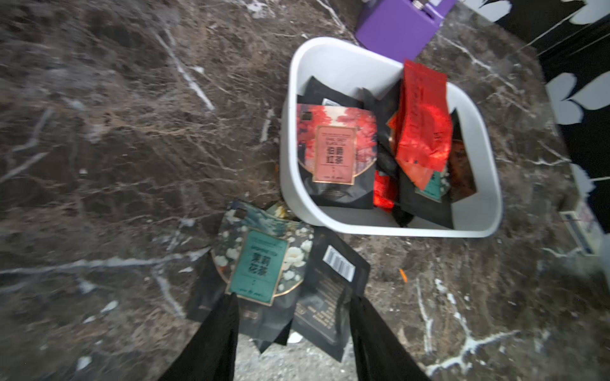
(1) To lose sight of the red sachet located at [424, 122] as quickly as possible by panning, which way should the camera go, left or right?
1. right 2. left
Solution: 2.
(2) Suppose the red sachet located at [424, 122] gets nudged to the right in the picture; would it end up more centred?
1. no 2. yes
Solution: 1.
